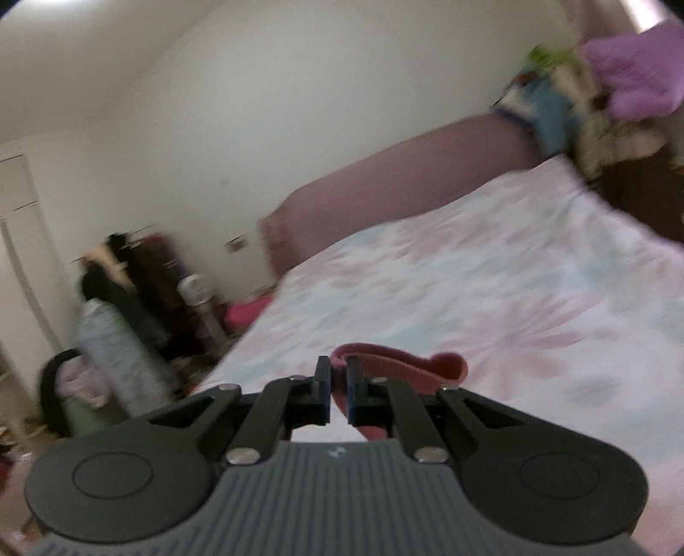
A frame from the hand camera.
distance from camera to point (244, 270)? 8.8 ft
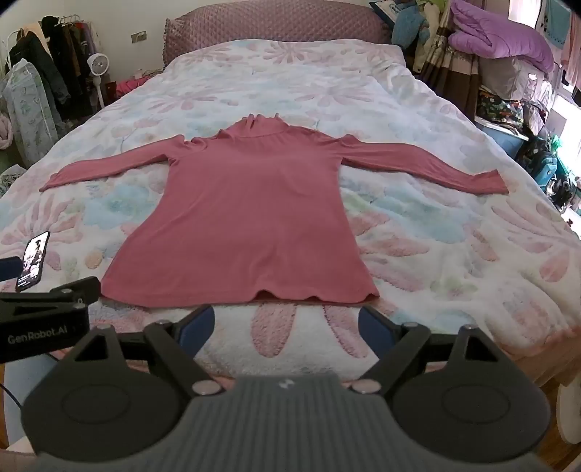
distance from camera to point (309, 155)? 2.0 ft
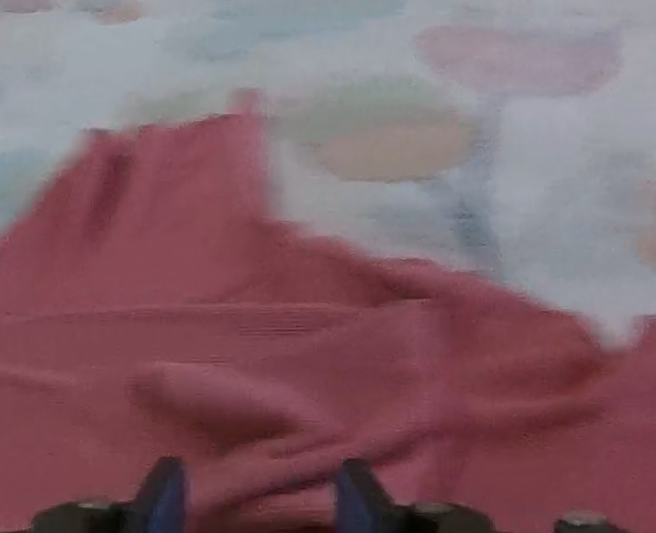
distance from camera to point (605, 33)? 1.1 ft
